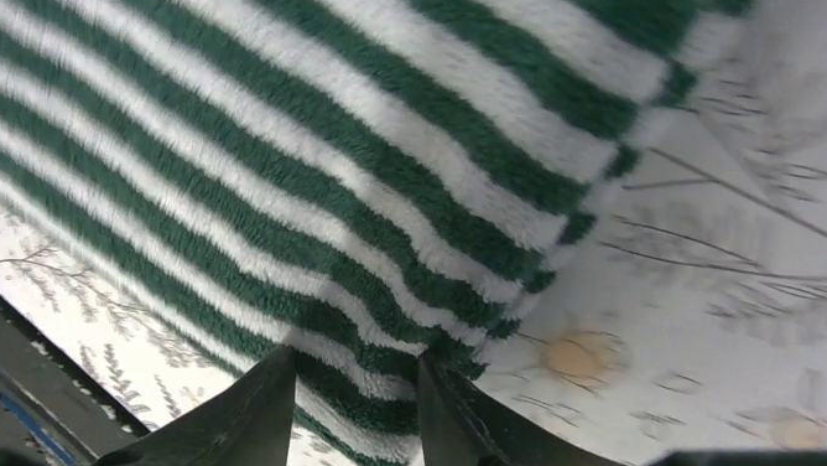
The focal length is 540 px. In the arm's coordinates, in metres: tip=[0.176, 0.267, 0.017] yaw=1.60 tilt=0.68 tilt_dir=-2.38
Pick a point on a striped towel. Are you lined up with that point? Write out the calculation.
Striped towel: at (324, 161)
Spot straight below the gripper: (354, 357)
Error right in the picture ≈ -0.006 m
Error up in the picture ≈ 0.053 m
Picture right, in the arm's axes = (cos(yaw), sin(yaw)) = (cos(1.60), sin(1.60)) = (-0.029, 1.000)
Picture up, in the arm's axes = (-sin(yaw), cos(yaw)) = (-1.000, -0.029)
Move = error right × picture right + error up × picture up = -0.006 × (-0.029, 1.000) + 0.053 × (-1.000, -0.029) = (-0.053, -0.008) m
Target = tip + move = (0.176, 0.267) + (-0.053, -0.008) = (0.123, 0.259) m
Distance to move = √((-0.053)² + (-0.008)²) = 0.054 m
Lined up (within 0.02 m)? 0.054 ≥ 0.02, so no
